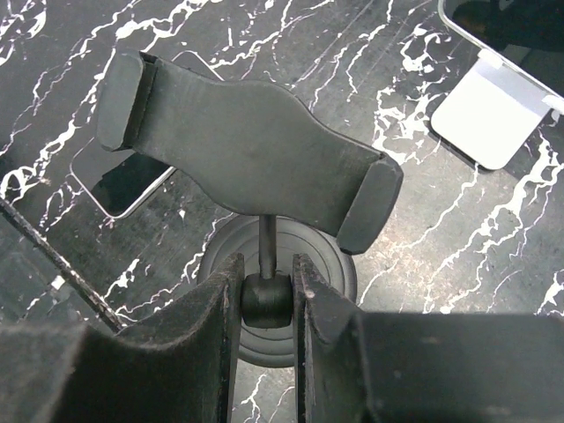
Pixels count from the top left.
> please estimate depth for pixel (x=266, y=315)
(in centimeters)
12.7
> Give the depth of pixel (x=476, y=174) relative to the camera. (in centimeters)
29.4
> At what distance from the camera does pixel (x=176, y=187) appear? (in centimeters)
32.0
